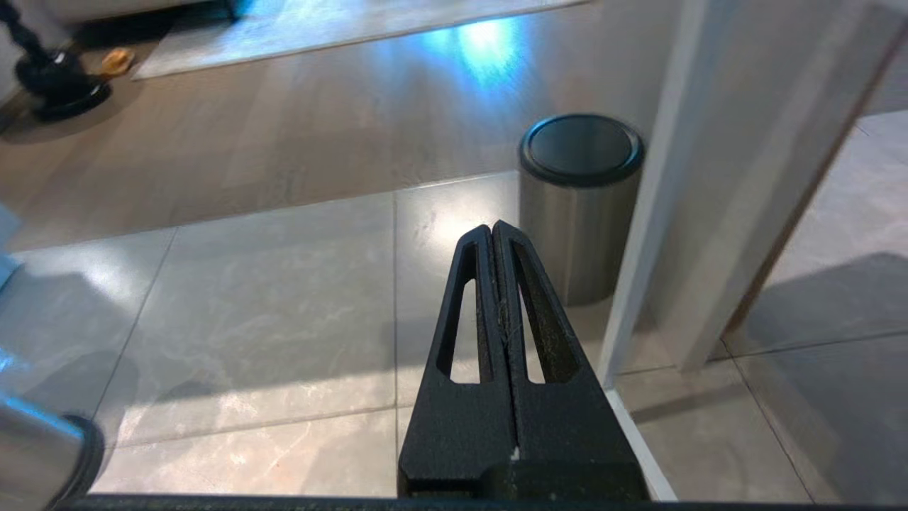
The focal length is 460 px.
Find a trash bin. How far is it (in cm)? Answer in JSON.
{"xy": [582, 147], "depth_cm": 74.5}
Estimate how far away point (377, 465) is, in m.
0.735
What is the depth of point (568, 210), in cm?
72.3
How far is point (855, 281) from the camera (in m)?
0.863
